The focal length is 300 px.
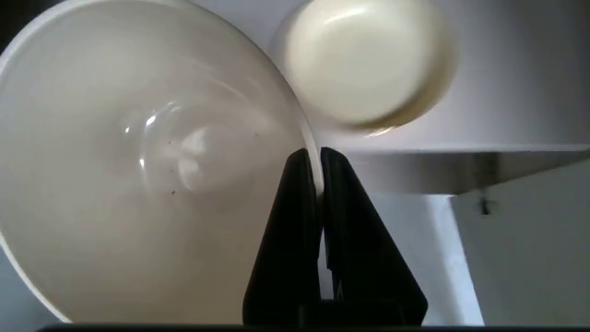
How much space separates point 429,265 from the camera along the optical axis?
2.006 ft

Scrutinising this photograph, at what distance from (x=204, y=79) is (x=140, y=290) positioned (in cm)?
12.1

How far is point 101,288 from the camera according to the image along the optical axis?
6.37 inches

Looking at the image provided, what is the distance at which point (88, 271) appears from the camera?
16.3 centimetres

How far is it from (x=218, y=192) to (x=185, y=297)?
61mm

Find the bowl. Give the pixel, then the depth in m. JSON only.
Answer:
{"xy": [138, 166], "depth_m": 0.186}

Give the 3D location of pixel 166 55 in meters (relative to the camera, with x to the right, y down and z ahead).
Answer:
(-0.064, -0.056, 0.153)

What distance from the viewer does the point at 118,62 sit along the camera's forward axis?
0.505 ft

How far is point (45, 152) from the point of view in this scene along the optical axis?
158 millimetres

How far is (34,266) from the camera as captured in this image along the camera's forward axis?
0.15 meters

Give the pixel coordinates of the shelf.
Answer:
[525, 83]

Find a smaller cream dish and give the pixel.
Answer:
[370,60]

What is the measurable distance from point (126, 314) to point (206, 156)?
94 mm

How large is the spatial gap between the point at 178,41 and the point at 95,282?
133 mm

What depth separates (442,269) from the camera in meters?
0.61

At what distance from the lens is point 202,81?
6.53 inches

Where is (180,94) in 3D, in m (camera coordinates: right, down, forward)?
(-0.065, -0.042, 0.176)
